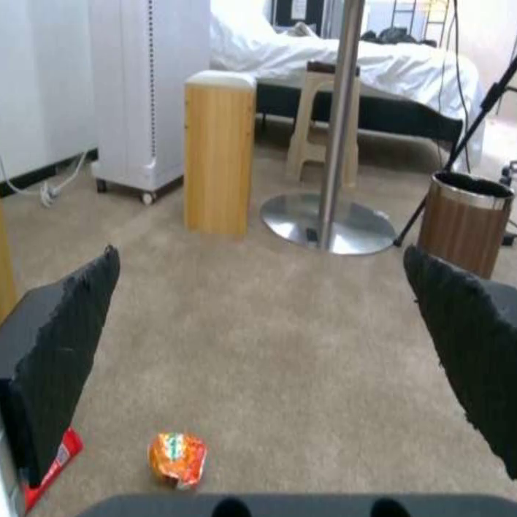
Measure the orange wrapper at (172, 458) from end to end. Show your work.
True size ≈ 8.9 cm
Edges: (148, 454), (203, 465)
Size in pixels = √((203 − 148)² + (465 − 454)²) = 56 px
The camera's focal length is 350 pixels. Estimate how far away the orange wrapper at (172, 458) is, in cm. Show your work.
Distance = focal length × true size ÷ size in pixels = 350 × 8.9 ÷ 56 = 55.6 cm
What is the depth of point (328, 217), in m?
1.391
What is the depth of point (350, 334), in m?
0.907
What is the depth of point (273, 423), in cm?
67.7
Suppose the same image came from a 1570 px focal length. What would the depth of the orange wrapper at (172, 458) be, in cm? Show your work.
Distance = focal length × true size ÷ size in pixels = 1570 × 8.9 ÷ 56 = 249.5 cm
